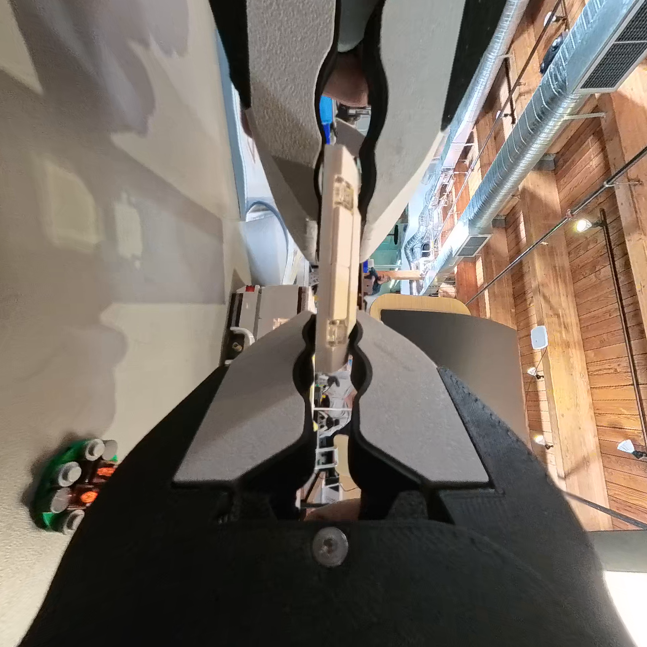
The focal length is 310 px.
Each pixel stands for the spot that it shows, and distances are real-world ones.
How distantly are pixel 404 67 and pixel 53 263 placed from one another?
5.37 inches

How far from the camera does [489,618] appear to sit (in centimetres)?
4.0

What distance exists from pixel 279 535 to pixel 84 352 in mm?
116

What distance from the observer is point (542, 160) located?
361.3 centimetres

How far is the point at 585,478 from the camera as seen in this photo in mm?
2879

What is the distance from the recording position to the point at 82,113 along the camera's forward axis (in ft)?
0.42

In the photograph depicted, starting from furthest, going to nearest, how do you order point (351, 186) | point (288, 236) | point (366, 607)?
point (288, 236)
point (351, 186)
point (366, 607)

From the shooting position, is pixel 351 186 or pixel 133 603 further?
pixel 351 186

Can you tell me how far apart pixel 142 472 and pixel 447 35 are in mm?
149

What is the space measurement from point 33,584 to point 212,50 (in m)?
0.32

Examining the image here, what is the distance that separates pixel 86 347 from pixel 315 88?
0.419 ft

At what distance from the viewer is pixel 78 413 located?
0.397 ft

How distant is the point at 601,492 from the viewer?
2.83m

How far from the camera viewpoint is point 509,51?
4.14m

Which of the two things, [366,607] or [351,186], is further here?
[351,186]

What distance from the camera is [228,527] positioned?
0.169ft

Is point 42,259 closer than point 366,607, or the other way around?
point 366,607

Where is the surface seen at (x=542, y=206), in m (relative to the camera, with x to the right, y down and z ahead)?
(2.604, -1.356, 3.554)

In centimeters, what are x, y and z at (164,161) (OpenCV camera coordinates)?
(-8.8, -9.0, 18.1)

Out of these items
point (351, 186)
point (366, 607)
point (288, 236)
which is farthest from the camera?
point (288, 236)

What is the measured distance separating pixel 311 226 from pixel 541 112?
3.63m

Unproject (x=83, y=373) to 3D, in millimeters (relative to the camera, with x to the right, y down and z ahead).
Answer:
(-93, 20, 124)

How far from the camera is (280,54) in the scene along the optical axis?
10.0 cm
